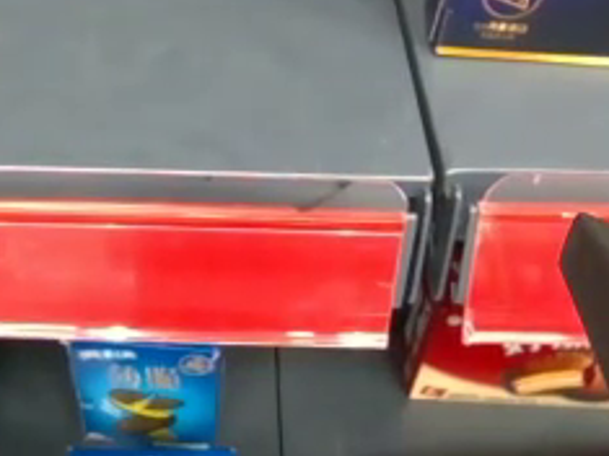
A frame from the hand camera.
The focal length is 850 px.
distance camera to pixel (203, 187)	0.228 m
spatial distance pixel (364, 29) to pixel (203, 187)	0.084 m
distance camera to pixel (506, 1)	0.257 m
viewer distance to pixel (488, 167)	0.238 m
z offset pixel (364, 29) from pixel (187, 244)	0.047 m
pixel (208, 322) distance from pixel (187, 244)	0.026 m
